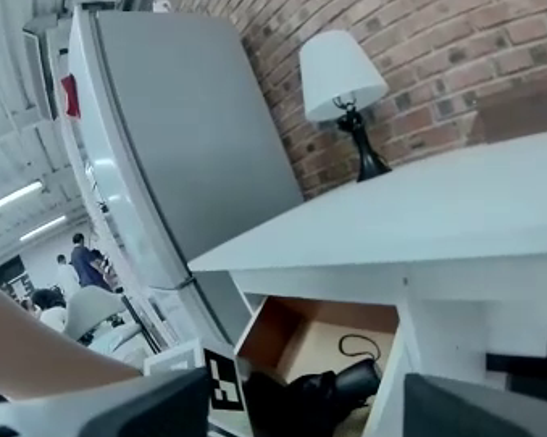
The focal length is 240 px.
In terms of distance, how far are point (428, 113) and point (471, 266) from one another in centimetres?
55.4

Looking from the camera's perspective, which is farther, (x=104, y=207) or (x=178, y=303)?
(x=104, y=207)

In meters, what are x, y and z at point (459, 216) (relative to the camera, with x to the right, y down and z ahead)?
(0.111, -0.004, 0.123)

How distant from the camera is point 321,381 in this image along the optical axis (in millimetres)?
257

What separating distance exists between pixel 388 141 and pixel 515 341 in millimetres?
708

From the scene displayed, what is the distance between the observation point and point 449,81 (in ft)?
1.527

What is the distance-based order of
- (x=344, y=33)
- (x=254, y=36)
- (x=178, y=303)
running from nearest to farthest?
(x=344, y=33), (x=178, y=303), (x=254, y=36)

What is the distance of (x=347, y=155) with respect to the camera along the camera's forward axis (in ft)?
2.434

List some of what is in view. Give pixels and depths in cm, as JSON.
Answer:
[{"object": "umbrella", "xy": [312, 403], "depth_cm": 24.7}, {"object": "lamp", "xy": [341, 83], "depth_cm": 47.2}]

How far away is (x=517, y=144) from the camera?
28.2 centimetres

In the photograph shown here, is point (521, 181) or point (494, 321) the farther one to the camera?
point (494, 321)

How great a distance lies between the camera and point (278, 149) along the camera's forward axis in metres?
0.830

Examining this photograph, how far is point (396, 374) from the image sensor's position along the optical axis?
190 mm

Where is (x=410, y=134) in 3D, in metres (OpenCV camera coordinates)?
(0.356, -0.233, 0.581)

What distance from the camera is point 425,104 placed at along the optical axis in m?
0.527

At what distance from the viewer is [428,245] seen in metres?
0.105

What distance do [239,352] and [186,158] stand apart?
1.567 feet

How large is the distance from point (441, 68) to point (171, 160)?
0.689 m
